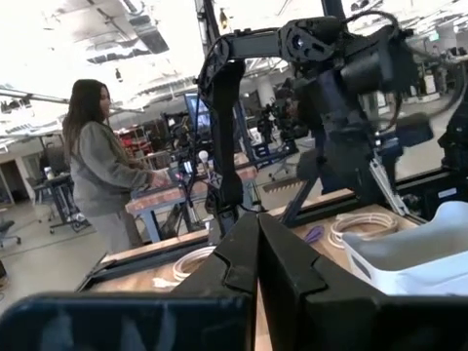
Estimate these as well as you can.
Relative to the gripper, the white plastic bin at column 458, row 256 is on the right.
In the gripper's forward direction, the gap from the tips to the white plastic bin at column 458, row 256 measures 21 cm.
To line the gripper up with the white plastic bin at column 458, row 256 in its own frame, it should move 25 cm right and 15 cm down.
